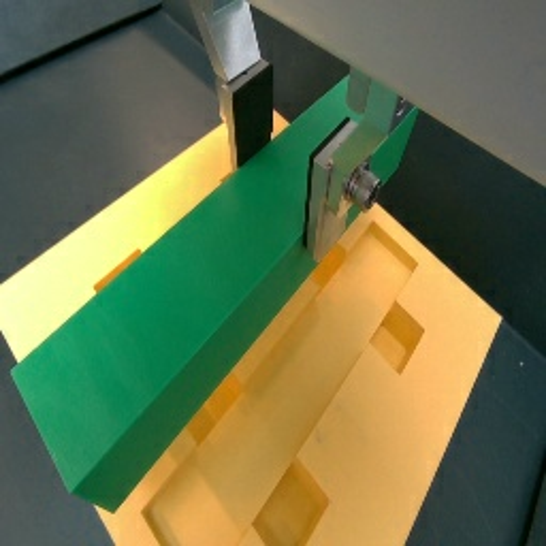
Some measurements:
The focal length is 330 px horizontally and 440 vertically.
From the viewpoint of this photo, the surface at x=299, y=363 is 205 millimeters away.
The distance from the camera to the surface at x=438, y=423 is 187 millimeters.
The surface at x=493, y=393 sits 259 millimeters from the camera.
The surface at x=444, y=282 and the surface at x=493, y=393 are 90 millimeters apart.
